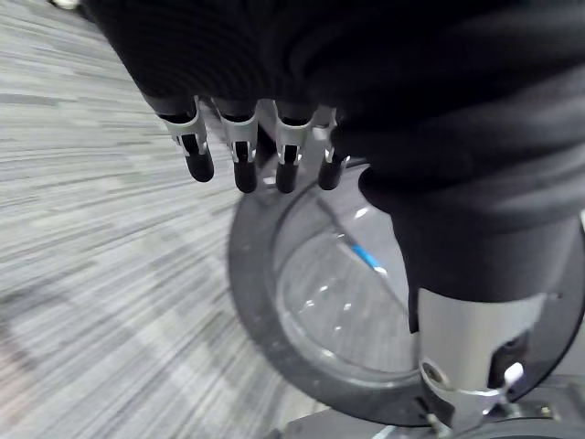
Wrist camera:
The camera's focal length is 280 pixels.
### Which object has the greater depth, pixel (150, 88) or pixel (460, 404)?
Pixel (460, 404)

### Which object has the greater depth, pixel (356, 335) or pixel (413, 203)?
Pixel (356, 335)

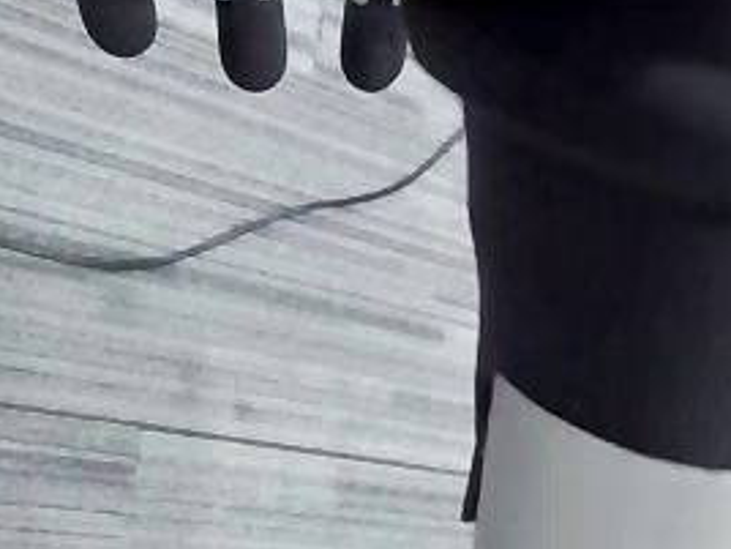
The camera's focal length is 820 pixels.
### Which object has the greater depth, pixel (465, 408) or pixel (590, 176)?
Pixel (465, 408)

